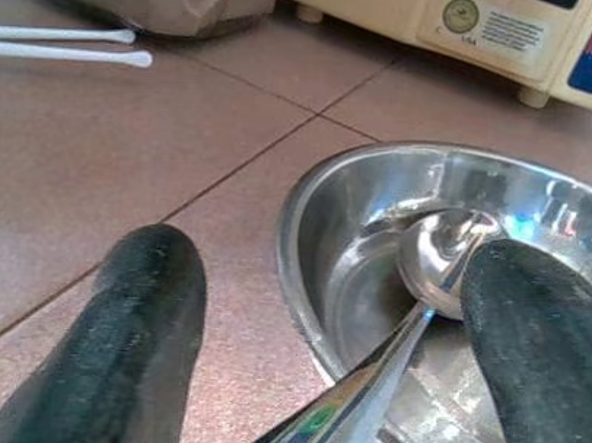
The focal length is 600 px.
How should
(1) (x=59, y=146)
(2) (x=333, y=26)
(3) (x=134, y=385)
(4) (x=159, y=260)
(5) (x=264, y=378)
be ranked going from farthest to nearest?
(2) (x=333, y=26)
(1) (x=59, y=146)
(5) (x=264, y=378)
(4) (x=159, y=260)
(3) (x=134, y=385)

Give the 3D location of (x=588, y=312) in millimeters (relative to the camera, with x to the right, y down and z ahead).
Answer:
(38, 12, 76)

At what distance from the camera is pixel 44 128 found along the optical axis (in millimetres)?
225

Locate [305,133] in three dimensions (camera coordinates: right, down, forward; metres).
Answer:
(0.004, -0.041, 0.273)

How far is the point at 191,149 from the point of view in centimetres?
23.8

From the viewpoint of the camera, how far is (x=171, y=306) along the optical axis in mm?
79

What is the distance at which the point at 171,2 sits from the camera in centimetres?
28.8

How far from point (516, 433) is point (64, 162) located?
182mm

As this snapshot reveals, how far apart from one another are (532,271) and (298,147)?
7.06 inches

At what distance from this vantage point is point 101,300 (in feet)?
0.253

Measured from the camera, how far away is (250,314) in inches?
6.72

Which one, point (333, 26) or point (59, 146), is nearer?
point (59, 146)

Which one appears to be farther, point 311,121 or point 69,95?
point 311,121

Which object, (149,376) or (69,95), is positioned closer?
(149,376)

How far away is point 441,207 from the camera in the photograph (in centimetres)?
21.6

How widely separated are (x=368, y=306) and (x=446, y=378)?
0.032 metres

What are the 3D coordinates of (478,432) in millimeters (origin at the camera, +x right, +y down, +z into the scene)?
(49, 56, 155)

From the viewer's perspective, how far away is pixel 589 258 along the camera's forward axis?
219 mm

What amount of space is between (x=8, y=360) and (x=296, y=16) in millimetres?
314

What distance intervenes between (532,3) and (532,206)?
149 mm

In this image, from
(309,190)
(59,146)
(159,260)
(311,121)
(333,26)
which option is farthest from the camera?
(333,26)

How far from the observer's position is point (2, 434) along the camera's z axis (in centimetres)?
6.0
